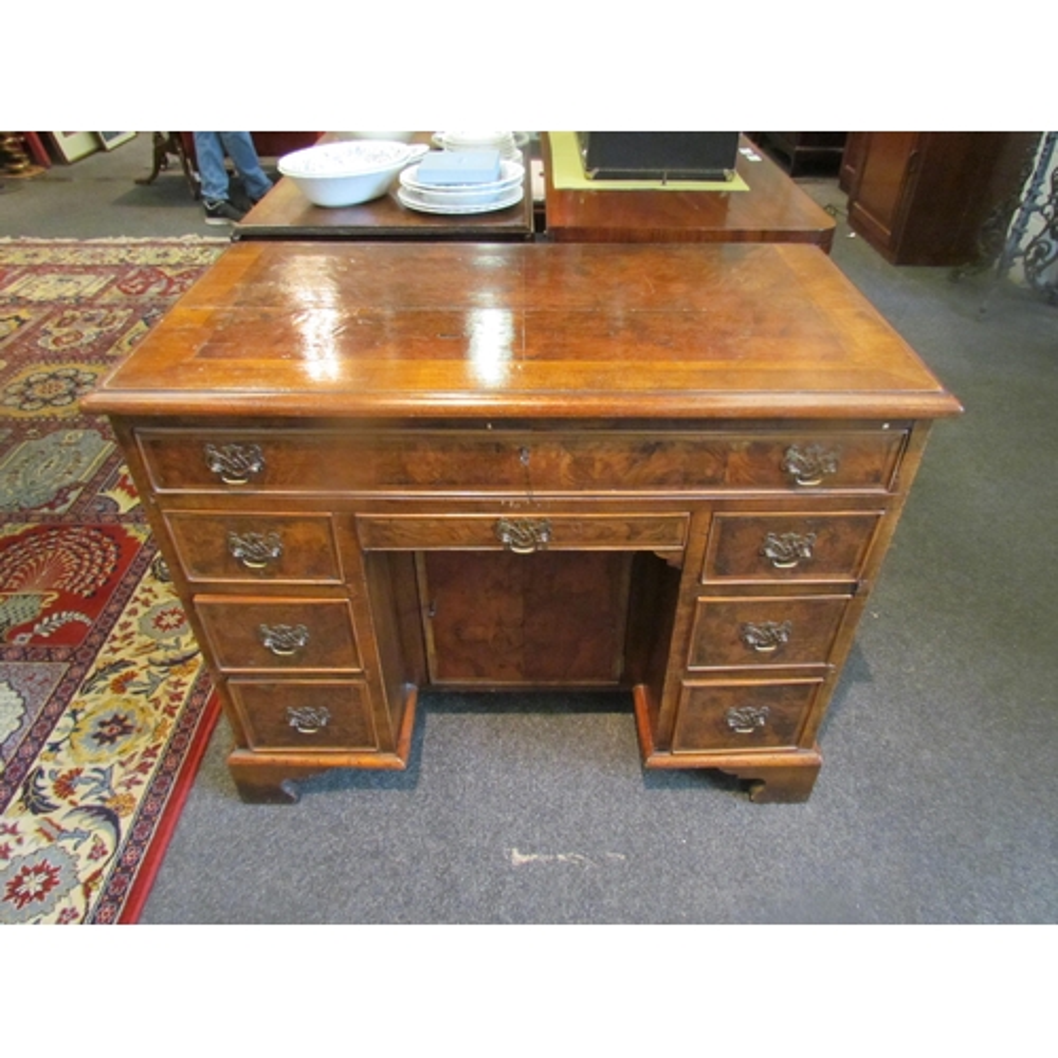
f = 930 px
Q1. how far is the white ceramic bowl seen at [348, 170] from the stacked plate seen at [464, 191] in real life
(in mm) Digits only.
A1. 242

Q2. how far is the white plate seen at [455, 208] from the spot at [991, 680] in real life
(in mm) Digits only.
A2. 1512

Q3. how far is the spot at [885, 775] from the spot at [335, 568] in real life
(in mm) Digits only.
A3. 1153

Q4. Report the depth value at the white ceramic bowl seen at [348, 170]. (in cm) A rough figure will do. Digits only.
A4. 186

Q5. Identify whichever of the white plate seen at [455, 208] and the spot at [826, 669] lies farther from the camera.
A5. white plate seen at [455, 208]

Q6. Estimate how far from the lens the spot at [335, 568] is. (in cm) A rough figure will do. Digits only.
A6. 147

